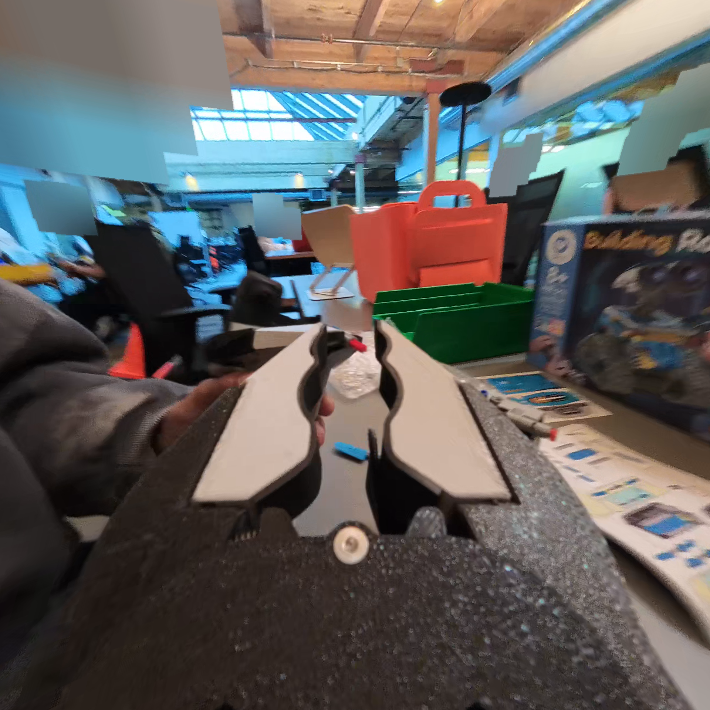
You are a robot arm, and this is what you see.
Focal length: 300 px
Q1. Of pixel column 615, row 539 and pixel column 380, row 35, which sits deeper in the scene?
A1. In terms of distance to the camera, between pixel column 615, row 539 and pixel column 380, row 35 the larger belongs to pixel column 380, row 35.

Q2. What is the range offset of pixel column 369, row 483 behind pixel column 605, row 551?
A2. From the camera, pixel column 369, row 483 is more distant than pixel column 605, row 551 by 0.233 m.

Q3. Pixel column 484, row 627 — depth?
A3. Relative to the camera, pixel column 484, row 627 sits at a depth of 0.042 m.

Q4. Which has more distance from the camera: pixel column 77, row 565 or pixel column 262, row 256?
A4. Of pixel column 262, row 256 and pixel column 77, row 565, the one sitting further away is pixel column 262, row 256.

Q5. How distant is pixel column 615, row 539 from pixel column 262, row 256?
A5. Pixel column 262, row 256 and pixel column 615, row 539 are 3.193 m apart.

